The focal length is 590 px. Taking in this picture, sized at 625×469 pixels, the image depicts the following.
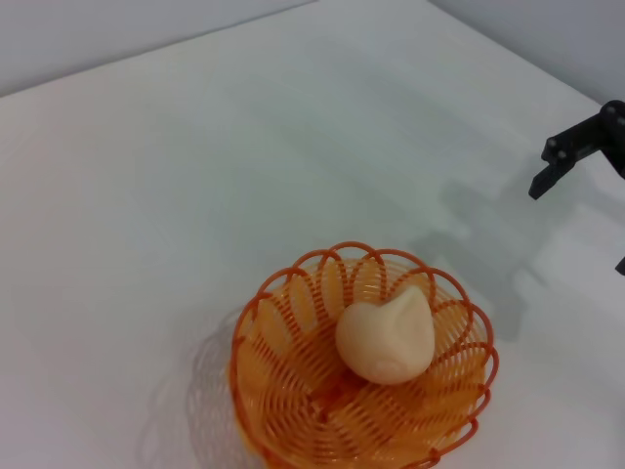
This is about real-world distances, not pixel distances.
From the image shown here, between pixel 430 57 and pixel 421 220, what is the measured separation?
1.007ft

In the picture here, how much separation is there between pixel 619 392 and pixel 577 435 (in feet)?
0.21

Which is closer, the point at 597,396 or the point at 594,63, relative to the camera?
the point at 597,396

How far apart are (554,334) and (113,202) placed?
1.095 feet

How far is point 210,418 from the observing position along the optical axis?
1.056 feet

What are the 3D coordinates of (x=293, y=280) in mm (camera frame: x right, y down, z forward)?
(-7, 26, 352)

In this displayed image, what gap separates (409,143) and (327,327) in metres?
0.26

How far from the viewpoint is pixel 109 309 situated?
0.35 m

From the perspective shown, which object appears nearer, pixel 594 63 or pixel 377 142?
pixel 377 142

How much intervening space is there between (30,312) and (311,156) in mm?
261

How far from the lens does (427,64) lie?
70.2cm

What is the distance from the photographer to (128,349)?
13.10 inches

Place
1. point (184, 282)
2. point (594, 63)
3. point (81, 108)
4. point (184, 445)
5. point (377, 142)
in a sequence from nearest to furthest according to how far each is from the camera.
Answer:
point (184, 445) < point (184, 282) < point (81, 108) < point (377, 142) < point (594, 63)

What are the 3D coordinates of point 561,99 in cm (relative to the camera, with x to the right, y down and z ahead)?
(32.0, -17.4, 75.5)

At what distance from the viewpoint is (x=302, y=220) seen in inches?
17.73

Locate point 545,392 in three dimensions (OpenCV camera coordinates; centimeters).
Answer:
(16.3, 10.6, 40.9)

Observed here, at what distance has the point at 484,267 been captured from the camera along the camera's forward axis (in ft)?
1.57

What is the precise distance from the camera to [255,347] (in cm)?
32.9

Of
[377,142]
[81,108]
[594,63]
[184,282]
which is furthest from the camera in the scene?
[594,63]

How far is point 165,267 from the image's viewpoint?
38.0 centimetres

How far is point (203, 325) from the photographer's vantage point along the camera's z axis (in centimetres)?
36.0

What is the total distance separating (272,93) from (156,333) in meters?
0.29

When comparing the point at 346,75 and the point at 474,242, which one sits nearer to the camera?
the point at 474,242
